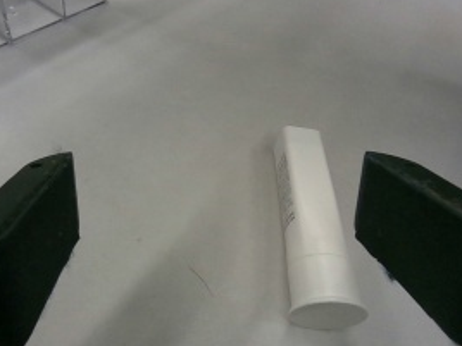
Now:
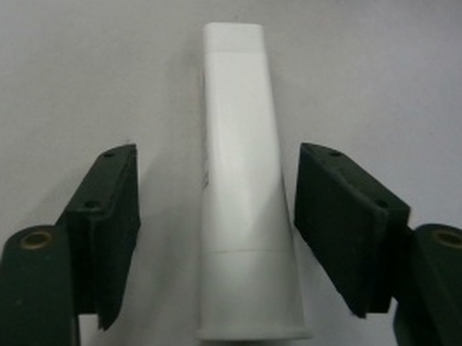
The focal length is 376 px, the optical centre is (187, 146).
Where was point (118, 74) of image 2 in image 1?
[220, 152]
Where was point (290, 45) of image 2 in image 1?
[332, 147]
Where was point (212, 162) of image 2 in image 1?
[295, 205]
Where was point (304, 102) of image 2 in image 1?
[343, 184]
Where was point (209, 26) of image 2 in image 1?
[286, 128]
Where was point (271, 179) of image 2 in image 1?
[333, 218]
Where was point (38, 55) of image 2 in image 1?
[168, 135]
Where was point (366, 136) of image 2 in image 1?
hidden
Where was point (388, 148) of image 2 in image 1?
hidden
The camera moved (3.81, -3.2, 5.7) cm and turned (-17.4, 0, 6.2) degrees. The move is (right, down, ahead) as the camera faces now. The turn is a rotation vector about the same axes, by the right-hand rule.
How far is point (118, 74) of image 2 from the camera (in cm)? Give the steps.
In image 1: (220, 152)
Lens distortion: small
Without the rotation = (220, 152) rotated by (17.4, 0, -6.2) degrees = (216, 31)
Disparity in x = 216 - 118 = 98 px
Pixels from centre = 216 - 187 = 29 px
Depth = (focal length * move right - pixels from centre * move ahead) / disparity = (376 * 3.81 - 29 * 5.7) / 98 = (1432.56 - 165.3) / 98 = 1267.26 / 98 = 12.9 cm
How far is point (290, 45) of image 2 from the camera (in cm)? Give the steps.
In image 1: (332, 147)
Lens distortion: small
Without the rotation = (332, 147) rotated by (17.4, 0, -6.2) degrees = (333, 12)
Disparity in x = 333 - 290 = 43 px
Pixels from centre = 333 - 187 = 146 px
Depth = (focal length * move right - pixels from centre * move ahead) / disparity = (376 * 3.81 - 146 * 5.7) / 43 = (1432.56 - 832.2) / 43 = 600.36 / 43 = 14.0 cm
